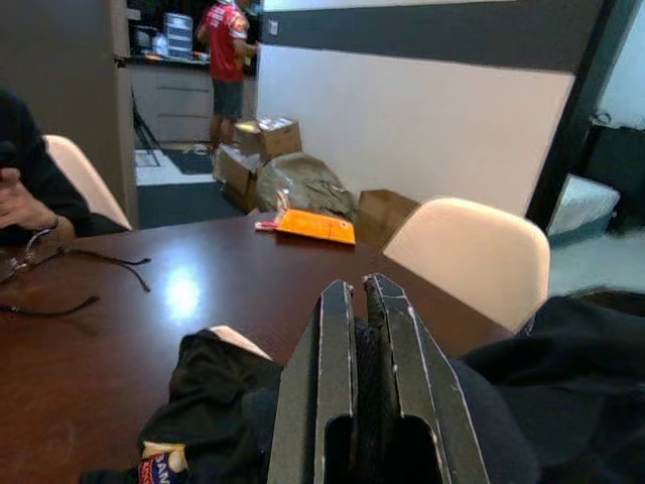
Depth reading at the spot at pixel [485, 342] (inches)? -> 19.9 in
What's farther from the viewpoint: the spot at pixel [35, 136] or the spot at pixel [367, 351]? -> The spot at pixel [35, 136]
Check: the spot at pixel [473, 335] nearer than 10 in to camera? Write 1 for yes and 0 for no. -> 0
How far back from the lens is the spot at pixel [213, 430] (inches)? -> 12.5 in
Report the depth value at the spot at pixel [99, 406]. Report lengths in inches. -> 13.4 in
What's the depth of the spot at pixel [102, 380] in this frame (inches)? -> 14.3 in
